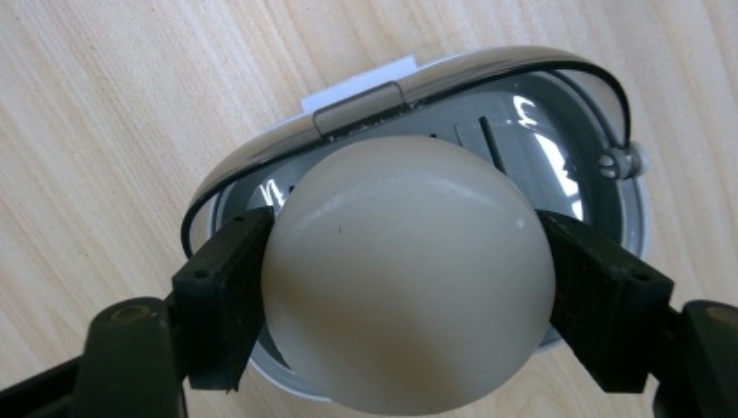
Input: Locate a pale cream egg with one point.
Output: (404, 288)
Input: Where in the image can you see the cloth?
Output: I can't spot any cloth.
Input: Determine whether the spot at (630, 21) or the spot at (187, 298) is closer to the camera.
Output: the spot at (187, 298)
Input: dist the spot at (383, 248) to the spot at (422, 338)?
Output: About 2.2 cm, straight-line.
